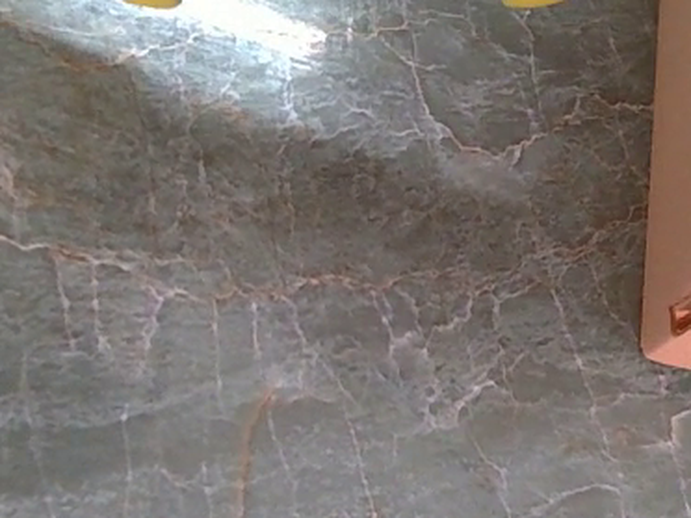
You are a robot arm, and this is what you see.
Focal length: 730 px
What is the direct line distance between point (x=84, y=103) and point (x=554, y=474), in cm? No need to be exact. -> 10 cm
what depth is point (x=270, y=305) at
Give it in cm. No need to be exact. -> 11 cm
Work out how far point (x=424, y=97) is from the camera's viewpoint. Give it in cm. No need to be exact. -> 13 cm
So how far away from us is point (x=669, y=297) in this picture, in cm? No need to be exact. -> 12 cm
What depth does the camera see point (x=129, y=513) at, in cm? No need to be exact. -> 10 cm
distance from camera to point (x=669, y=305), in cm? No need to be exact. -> 12 cm
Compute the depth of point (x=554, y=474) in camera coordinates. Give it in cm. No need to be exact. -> 12 cm
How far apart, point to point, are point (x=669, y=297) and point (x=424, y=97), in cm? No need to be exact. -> 5 cm
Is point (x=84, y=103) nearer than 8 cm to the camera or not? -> no
